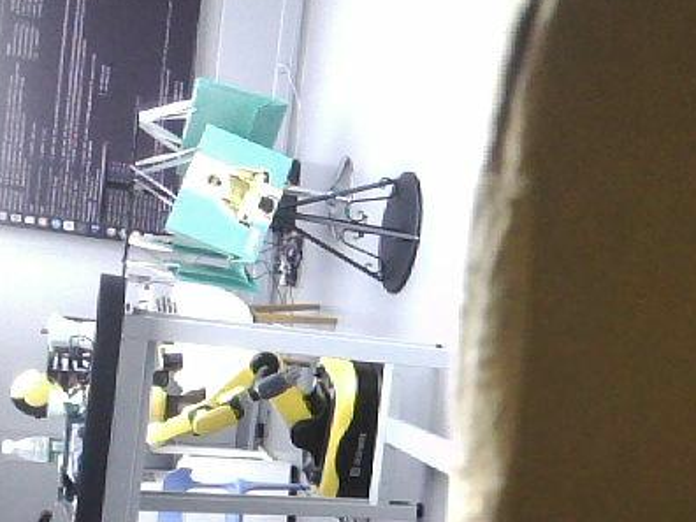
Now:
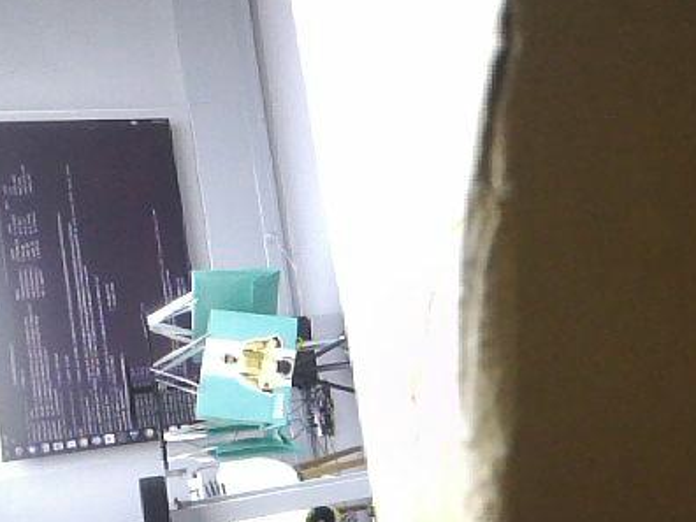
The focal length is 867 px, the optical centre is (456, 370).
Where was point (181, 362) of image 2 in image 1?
[163, 170]
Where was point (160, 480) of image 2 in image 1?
[122, 281]
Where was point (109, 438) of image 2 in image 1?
[69, 225]
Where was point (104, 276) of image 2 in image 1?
[102, 57]
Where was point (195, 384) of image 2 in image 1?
[173, 195]
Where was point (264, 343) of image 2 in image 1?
[253, 174]
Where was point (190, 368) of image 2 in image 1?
[169, 178]
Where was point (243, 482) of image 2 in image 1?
[196, 307]
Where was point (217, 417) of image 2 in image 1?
[186, 235]
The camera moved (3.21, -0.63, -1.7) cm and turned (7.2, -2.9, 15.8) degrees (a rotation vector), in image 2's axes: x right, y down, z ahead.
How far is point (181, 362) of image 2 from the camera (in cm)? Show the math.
In image 1: (163, 170)
Lens distortion: small
Corrected for the turn = (163, 170) rotated by (-7.2, 2.9, -15.8) degrees = (187, 361)
Shift in x = 187 - 181 = 6 px, too small to triangulate
Depth by eye ≈ 338.7 cm
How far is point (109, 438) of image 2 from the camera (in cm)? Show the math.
In image 1: (69, 225)
Lens distortion: small
Corrected for the turn = (69, 225) rotated by (-7.2, 2.9, -15.8) degrees = (113, 437)
Shift in x = 113 - 109 = 4 px, too small to triangulate
Depth by eye ≈ 494.2 cm
